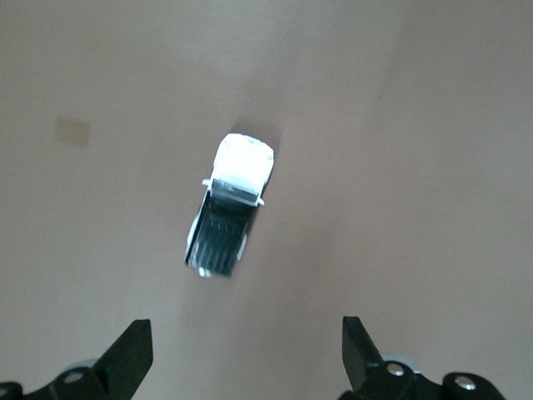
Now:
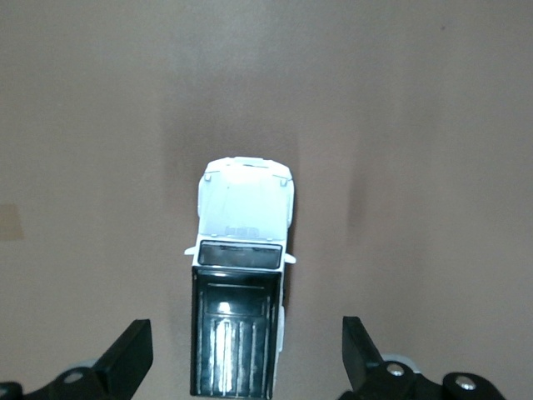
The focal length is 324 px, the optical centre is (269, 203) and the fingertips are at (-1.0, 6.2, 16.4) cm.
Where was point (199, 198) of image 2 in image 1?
[217, 153]
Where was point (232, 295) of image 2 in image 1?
[227, 210]
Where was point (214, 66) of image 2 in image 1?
[245, 77]
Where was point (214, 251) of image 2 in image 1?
[220, 186]
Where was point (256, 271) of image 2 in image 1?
[242, 200]
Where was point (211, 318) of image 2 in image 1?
[210, 221]
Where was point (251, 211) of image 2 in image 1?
[247, 168]
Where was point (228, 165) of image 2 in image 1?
[240, 138]
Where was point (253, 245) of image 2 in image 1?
[242, 189]
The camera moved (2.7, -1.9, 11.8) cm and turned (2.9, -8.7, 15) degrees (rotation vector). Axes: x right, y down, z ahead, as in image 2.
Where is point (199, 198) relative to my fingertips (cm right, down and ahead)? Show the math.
Match in image 1: (217, 153)
Lens distortion: small
With the camera's turn undone = (217, 153) rotated by (-2.9, 8.7, -15) degrees = (257, 179)
Parallax in x = 257 - 199 = 58 px
Pixels from centre = 257 - 269 = -12 px
Depth = (focal length × move right - pixels from centre × move ahead) / parallax = (324 × 2.7 - (-12) × 11.8) / 58 = (874.8 - (-141.6)) / 58 = 1016.4 / 58 = 17.5 cm
Right of the camera = (x - centre x) × depth / focal length = (199 - 269) × 17.5 / 324 = -3.8 cm
Down from the camera = (y - centre y) × depth / focal length = (198 - 203) × 17.5 / 324 = -0.3 cm
Offset = (right, down, depth) - fingertips = (-3.8, -0.3, 17.5) - (-1.0, 6.2, 16.4) = (-2.8, -6.5, 1.1) cm
Would closing now pinch that exact spot? no
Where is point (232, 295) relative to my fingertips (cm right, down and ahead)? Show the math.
Match in image 1: (227, 210)
Lens distortion: small
With the camera's turn undone = (227, 210) rotated by (-2.9, 8.7, -15) degrees = (281, 230)
Parallax in y = 230 - 295 = -65 px
Pixels from centre = 230 - 203 = 27 px
Depth = (focal length × move down - pixels from centre × move ahead) / parallax = (324 × (-1.9) - 27 × 11.8) / (-65) = (-615.6 - 318.6) / (-65) = -934.2 / (-65) = 14.4 cm
Right of the camera = (x - centre x) × depth / focal length = (232 - 269) × 14.4 / 324 = -1.6 cm
Down from the camera = (y - centre y) × depth / focal length = (295 - 203) × 14.4 / 324 = 4.1 cm
Offset = (right, down, depth) - fingertips = (-1.6, 4.1, 14.4) - (-1.0, 6.2, 16.4) = (-0.6, -2.1, -2.0) cm
Would closing now pinch that exact spot? no
